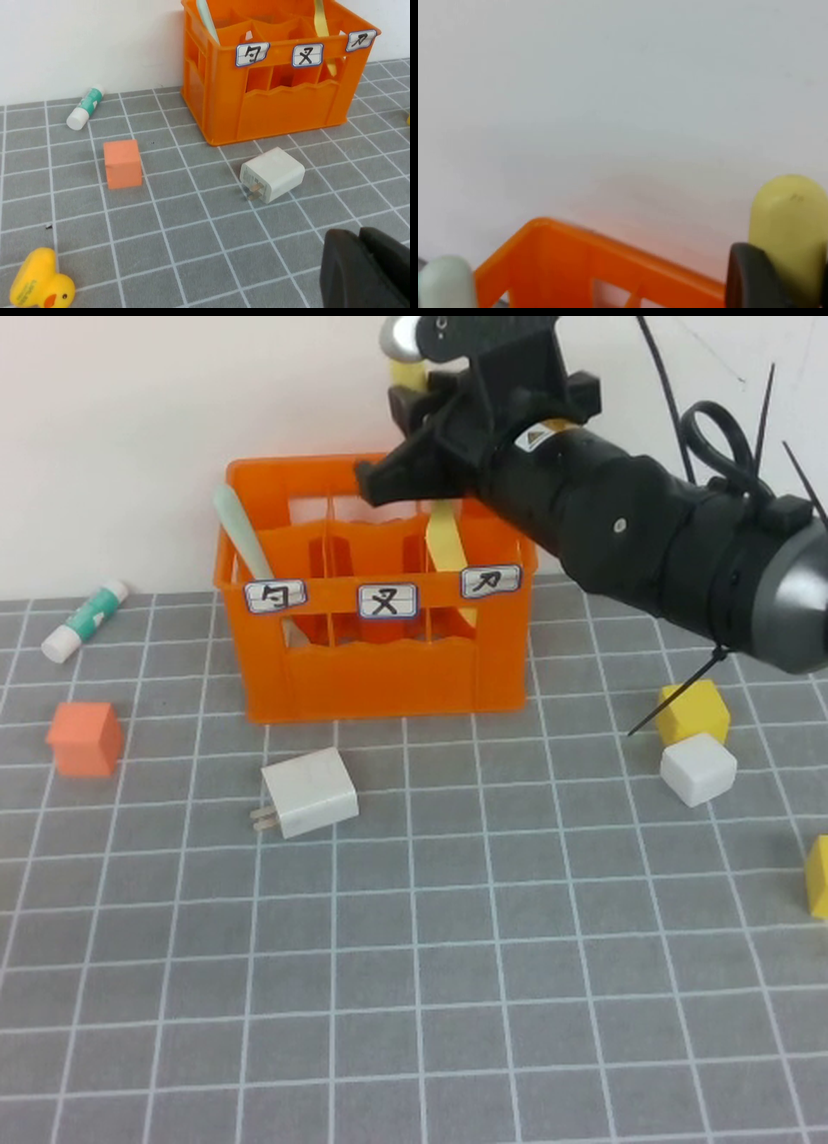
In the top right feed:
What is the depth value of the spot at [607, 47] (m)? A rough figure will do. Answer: Looks like 0.21 meters.
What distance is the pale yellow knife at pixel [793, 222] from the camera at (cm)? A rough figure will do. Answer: Maybe 11 centimeters.
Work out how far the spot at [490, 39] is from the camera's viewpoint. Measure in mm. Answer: Maybe 235 millimeters.
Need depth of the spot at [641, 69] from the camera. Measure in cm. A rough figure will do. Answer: 20 centimeters.
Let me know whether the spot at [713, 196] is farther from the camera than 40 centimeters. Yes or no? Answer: No.
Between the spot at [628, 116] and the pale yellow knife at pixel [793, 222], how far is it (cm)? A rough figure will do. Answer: Roughly 12 centimeters in a straight line.
